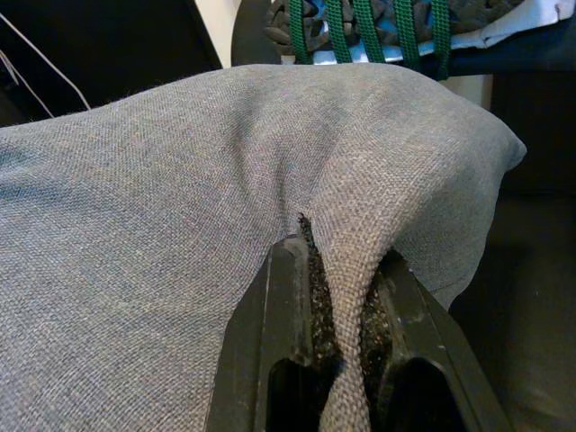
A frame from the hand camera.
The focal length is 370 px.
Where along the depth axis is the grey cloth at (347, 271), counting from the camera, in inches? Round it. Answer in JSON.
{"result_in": 3}
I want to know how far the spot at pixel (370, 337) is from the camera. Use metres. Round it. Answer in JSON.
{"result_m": 0.06}
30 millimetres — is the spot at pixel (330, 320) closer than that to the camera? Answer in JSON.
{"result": false}
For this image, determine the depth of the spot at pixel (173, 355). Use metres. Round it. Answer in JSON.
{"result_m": 0.08}
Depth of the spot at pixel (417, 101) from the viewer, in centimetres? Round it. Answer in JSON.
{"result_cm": 15}
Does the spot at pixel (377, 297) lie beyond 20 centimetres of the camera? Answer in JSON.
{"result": false}
